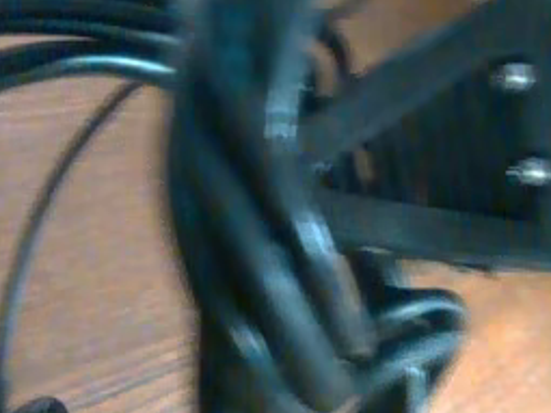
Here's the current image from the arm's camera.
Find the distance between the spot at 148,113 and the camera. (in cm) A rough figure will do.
47

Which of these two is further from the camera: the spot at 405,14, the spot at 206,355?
spot at 405,14

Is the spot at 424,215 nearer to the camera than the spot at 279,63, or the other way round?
spot at 279,63

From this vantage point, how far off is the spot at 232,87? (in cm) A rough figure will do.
8

